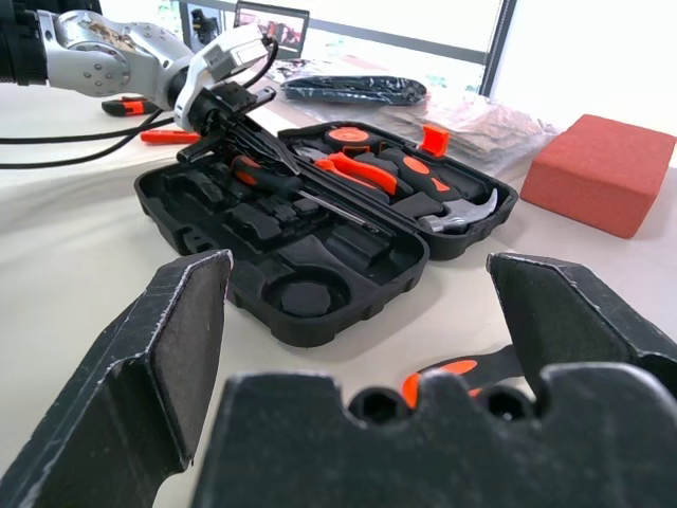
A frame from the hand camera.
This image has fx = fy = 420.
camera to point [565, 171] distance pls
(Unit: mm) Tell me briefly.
409mm.

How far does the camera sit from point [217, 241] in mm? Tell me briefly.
Looks like 321mm.

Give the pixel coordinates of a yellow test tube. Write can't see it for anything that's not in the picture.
can't see it

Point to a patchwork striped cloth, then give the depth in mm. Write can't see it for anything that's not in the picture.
can't see it

